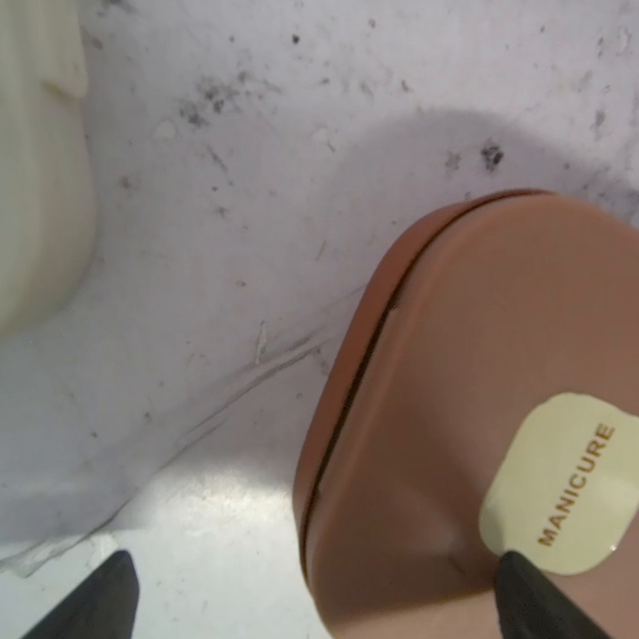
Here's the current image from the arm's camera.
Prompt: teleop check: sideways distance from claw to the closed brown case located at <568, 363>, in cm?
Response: right by 5.3 cm

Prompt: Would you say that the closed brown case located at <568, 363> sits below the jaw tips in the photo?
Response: no

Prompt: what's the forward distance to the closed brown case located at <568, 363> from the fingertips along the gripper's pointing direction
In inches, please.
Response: 0.6 in

